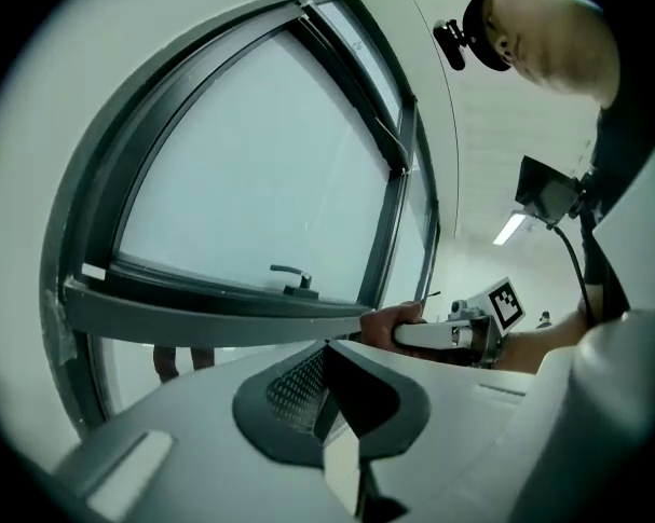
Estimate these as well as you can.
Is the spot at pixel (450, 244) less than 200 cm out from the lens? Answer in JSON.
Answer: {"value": false}
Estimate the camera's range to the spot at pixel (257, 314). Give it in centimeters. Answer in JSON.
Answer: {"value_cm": 31.0}
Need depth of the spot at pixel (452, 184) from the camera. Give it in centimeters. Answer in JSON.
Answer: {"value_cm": 172.5}
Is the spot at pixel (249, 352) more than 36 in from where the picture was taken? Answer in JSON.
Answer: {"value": false}
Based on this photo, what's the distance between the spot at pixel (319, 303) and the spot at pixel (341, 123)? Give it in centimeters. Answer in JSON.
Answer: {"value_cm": 61.5}
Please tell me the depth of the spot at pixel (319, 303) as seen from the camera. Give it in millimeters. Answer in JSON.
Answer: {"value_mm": 453}
